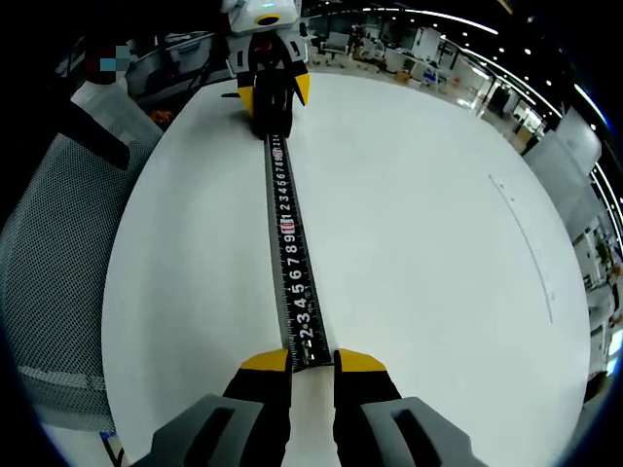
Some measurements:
farther one between the surface at <201, 298> and the surface at <351, 235>	The surface at <351, 235>
depth margin the surface at <151, 210> over the surface at <141, 261>	1.0 inches
depth offset the surface at <326, 217> relative to the surface at <287, 284>	1.6 inches
